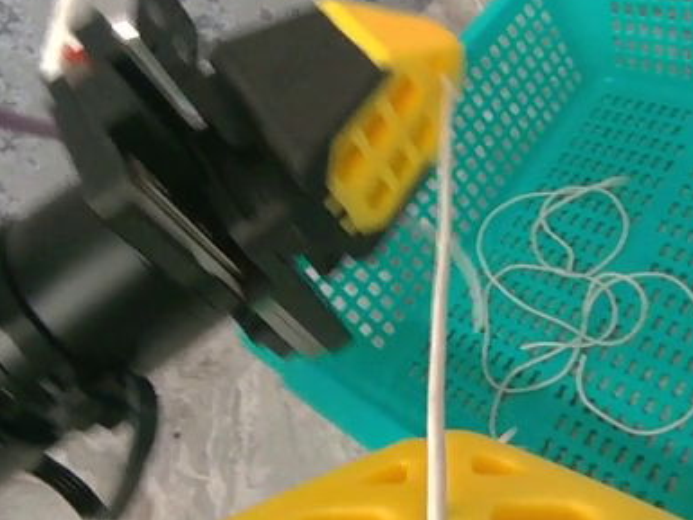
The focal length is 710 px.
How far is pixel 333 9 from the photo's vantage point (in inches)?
7.43

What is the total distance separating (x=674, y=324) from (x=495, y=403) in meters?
0.108

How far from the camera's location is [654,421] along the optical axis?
1.142 ft

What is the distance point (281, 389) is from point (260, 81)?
0.326m

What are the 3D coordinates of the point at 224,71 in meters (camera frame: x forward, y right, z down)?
(0.189, -0.032, -0.051)

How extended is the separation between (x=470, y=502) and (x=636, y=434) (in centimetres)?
31.2

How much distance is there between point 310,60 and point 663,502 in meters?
0.274

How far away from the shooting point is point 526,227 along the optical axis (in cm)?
45.8

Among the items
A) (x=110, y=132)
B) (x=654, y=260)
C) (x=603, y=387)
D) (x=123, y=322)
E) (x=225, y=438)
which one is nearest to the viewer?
(x=110, y=132)

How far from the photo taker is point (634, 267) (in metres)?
0.402

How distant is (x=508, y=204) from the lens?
47.2cm

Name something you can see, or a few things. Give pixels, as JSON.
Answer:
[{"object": "pale cream cable", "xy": [440, 294]}]

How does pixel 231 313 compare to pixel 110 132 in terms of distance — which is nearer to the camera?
pixel 110 132

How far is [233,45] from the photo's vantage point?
192 mm

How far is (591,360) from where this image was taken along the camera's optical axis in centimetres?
38.2

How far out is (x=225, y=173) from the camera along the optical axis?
18.1 centimetres

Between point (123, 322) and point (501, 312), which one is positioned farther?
point (501, 312)

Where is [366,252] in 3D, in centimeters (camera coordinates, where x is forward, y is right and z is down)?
(20.2, 0.6, -0.2)
